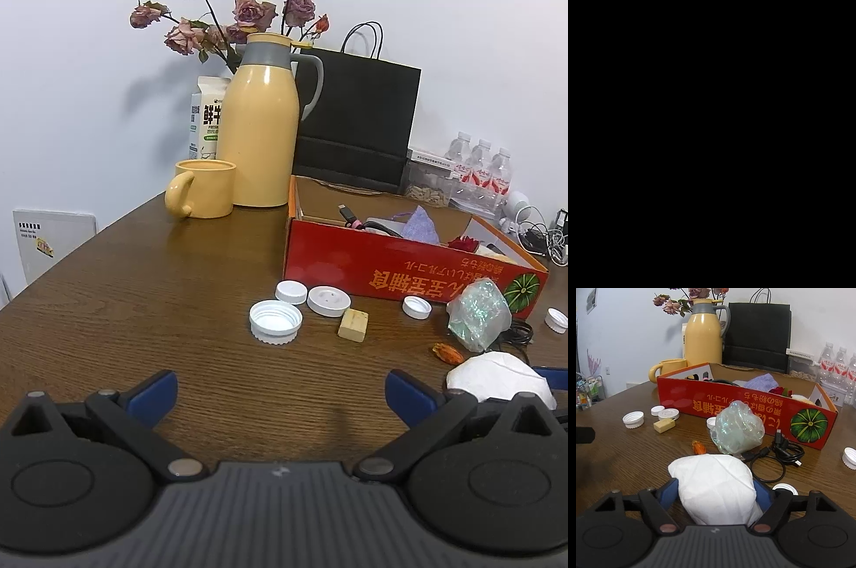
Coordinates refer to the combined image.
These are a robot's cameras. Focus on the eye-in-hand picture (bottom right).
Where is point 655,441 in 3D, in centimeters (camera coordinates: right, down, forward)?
(-9.1, 2.0, 22.9)

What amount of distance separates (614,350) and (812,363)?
1497mm

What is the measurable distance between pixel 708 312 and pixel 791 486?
567 millimetres

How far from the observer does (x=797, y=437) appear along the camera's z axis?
23.0 centimetres

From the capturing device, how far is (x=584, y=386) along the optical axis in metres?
1.223

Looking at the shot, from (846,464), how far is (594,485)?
367 mm

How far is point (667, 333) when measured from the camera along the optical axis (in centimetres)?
82.4

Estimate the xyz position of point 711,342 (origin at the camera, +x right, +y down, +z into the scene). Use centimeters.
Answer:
(-1.4, -29.5, 49.5)

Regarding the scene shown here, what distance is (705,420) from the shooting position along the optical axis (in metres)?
0.288

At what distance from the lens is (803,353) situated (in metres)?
0.430

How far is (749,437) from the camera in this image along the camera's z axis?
0.605 ft

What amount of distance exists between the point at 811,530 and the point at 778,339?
60.0 centimetres

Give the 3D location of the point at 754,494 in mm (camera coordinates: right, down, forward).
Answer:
(29, 50, 111)

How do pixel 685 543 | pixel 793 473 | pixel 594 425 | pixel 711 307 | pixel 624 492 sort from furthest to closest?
1. pixel 711 307
2. pixel 594 425
3. pixel 793 473
4. pixel 624 492
5. pixel 685 543

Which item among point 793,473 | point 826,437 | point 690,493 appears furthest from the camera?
point 826,437

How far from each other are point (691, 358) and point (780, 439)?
44.0cm

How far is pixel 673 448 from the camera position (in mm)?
218

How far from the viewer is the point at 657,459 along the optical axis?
197mm

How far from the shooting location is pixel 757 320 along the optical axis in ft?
1.624

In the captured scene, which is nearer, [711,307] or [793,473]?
[793,473]

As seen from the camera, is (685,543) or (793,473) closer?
(685,543)

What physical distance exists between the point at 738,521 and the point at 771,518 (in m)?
0.053
